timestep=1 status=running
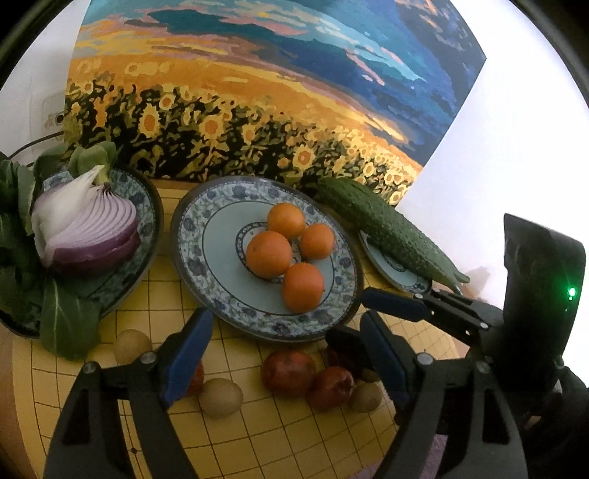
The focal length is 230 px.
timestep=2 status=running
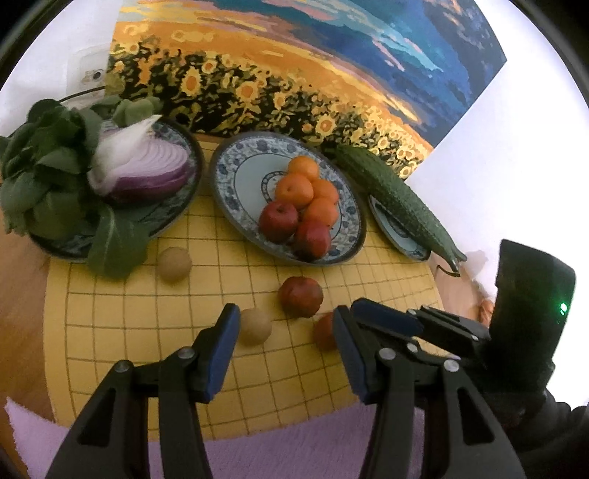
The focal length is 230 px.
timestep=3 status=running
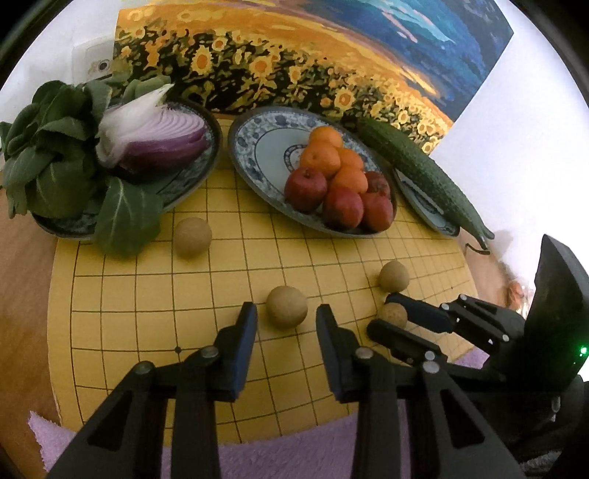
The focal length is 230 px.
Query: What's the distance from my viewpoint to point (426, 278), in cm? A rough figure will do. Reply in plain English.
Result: Depth: 21 cm.
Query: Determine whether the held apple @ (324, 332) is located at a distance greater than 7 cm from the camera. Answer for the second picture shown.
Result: Yes
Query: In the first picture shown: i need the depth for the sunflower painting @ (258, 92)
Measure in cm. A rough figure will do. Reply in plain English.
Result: Its depth is about 18 cm.
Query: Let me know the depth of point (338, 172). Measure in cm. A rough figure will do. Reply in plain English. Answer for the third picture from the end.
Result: About 28 cm.
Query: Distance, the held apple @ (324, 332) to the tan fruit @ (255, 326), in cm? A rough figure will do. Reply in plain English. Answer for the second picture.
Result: Straight line: 6 cm.
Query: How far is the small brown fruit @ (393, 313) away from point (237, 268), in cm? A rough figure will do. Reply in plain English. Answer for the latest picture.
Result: Roughly 11 cm in a straight line.
